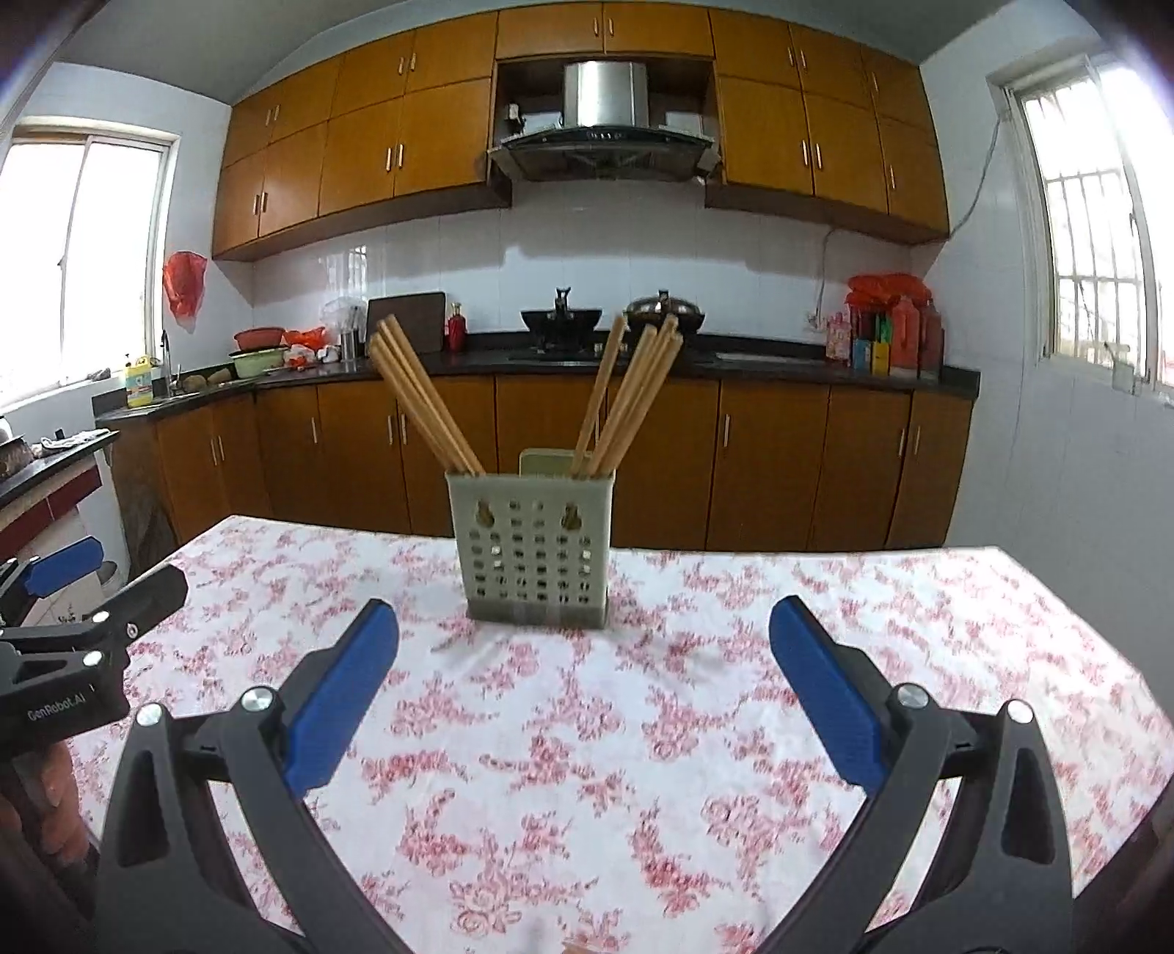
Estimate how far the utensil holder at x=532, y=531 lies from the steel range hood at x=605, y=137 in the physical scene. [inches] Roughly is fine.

Somewhere around 63 in.

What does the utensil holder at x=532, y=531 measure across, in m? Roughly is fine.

About 0.13 m across.

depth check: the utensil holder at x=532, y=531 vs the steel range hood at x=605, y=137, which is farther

I think the steel range hood.

